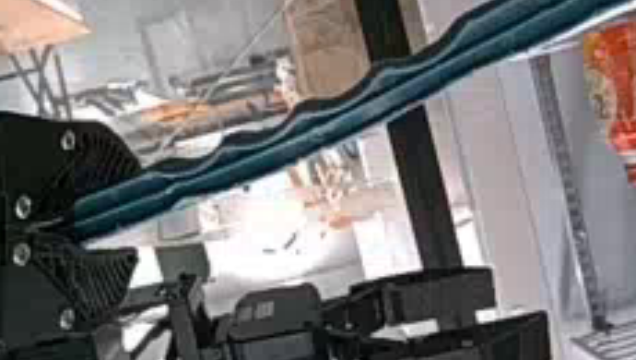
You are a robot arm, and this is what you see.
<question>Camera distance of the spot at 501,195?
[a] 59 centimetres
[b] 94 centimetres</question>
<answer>[a] 59 centimetres</answer>
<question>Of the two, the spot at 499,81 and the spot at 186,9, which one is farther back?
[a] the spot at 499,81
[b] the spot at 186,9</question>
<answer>[b] the spot at 186,9</answer>
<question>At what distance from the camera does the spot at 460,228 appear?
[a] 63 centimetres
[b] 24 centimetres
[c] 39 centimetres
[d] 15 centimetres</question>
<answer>[a] 63 centimetres</answer>
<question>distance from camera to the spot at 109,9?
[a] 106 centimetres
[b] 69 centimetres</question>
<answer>[b] 69 centimetres</answer>
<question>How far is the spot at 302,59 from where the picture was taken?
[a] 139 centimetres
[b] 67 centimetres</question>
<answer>[b] 67 centimetres</answer>
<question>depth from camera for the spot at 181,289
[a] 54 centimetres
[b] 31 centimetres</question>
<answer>[b] 31 centimetres</answer>
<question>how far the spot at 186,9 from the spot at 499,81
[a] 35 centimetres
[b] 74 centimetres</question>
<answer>[a] 35 centimetres</answer>
